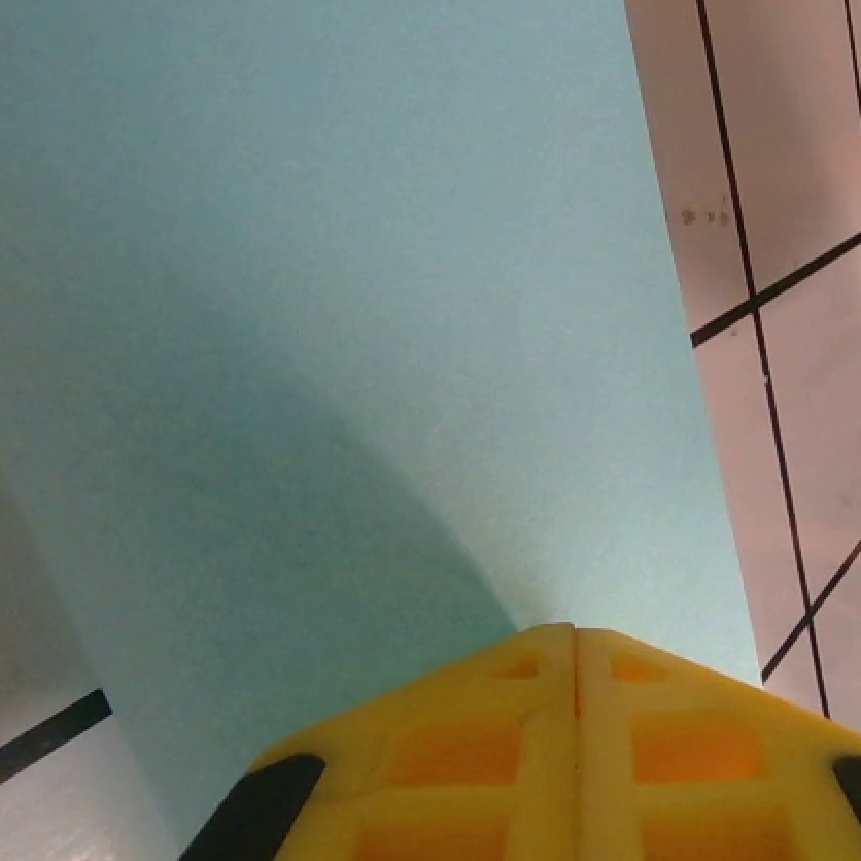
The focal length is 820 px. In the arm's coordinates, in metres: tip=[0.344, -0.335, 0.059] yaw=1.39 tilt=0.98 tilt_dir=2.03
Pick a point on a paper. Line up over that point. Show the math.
Paper: at (314, 225)
Spot straight below the gripper: (329, 608)
Gap right in the image ≈ -0.005 m
Gap up in the image ≈ 0.058 m
Image right, in the arm's axes = (cos(yaw), sin(yaw)) = (cos(1.39), sin(1.39)) = (0.180, 0.984)
Image up, in the arm's axes = (-sin(yaw), cos(yaw)) = (-0.984, 0.180)
Move = gap right · image right + gap up · image up = -0.005 · (0.180, 0.984) + 0.058 · (-0.984, 0.180) = (-0.058, 0.006) m
New position = tip + move = (0.344, -0.335) + (-0.058, 0.006) = (0.286, -0.329) m
Distance to move = √((-0.058)² + 0.006²) = 0.058 m
Lined up to begin with (within 0.02 m)? 0.058 ≥ 0.02, so no
